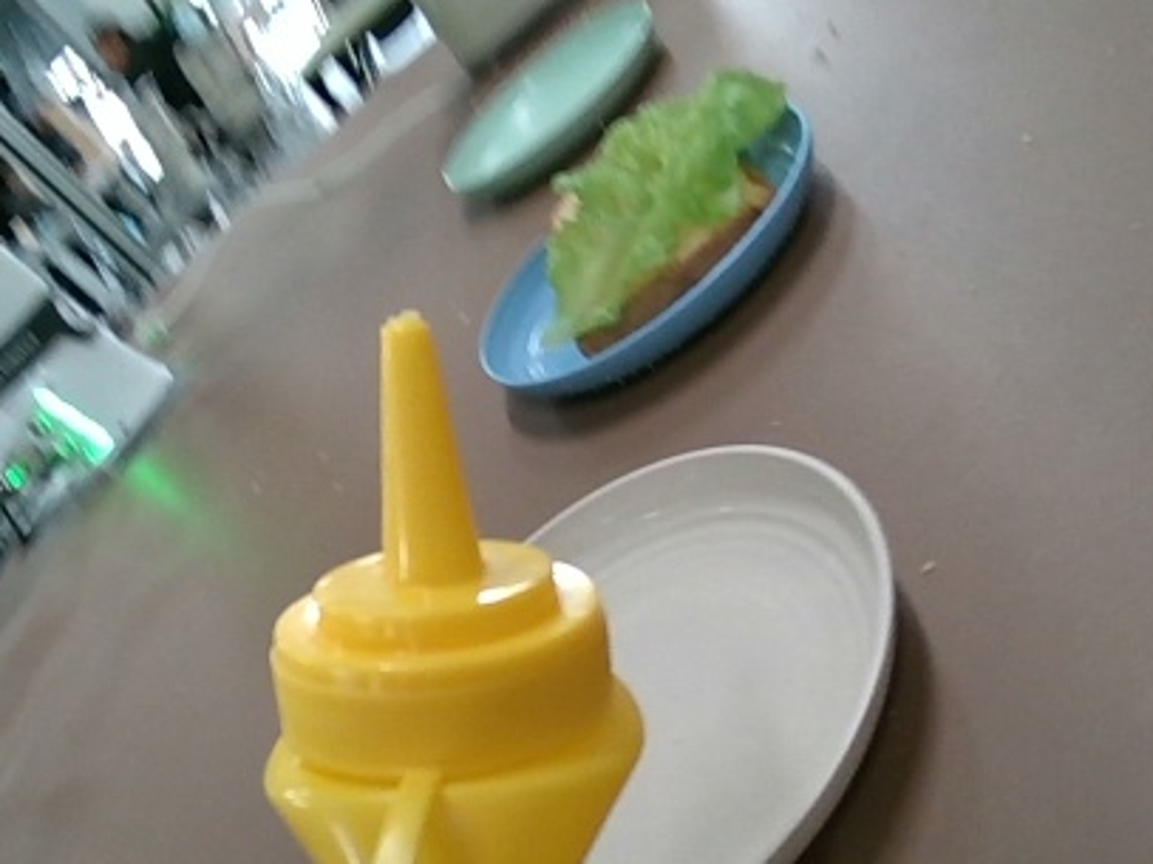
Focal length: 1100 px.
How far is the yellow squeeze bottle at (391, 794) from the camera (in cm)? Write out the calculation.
Real span: about 3.9 cm
Edge pixels: (266, 789), (609, 804)
Span in pixels = sqrt((609 - 266)^2 + (804 - 789)^2) = 343 px
Distance from the camera = focal length * real span / span in pixels = 1100 * 3.9 / 343 = 12.5 cm
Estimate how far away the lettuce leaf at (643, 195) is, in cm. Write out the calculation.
Real span: about 14.1 cm
Edge pixels: (551, 277), (772, 82)
Span in pixels = sqrt((772 - 551)^2 + (277 - 82)^2) = 295 px
Distance from the camera = focal length * real span / span in pixels = 1100 * 14.1 / 295 = 52.6 cm
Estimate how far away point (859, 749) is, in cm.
26.8
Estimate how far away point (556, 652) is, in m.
0.12
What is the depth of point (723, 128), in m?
0.51
